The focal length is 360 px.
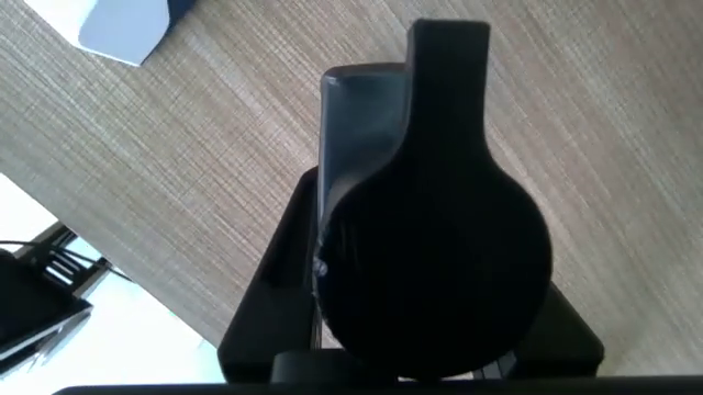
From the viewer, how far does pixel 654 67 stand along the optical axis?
0.537 feet

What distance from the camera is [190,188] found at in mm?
177

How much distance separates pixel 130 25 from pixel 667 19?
232mm

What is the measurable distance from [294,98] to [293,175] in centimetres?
3.6

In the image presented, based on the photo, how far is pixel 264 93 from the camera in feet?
0.546

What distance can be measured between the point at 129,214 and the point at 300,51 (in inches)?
4.65

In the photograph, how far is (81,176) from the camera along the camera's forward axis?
17.6cm

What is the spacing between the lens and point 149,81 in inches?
6.49

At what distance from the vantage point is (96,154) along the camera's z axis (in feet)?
0.567

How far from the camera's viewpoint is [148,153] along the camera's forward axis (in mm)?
173

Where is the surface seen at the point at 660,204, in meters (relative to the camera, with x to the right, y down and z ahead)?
(0.157, 0.004, 0.180)

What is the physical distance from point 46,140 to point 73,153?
1.3cm

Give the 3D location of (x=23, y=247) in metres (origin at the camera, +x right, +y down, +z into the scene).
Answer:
(-0.504, 0.080, 0.548)

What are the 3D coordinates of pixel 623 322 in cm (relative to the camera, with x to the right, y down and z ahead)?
(15.1, 7.0, 19.8)

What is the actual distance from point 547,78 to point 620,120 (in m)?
0.042

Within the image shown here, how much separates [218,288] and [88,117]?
0.104 metres

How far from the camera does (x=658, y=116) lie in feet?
0.555

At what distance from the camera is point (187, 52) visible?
0.162 m
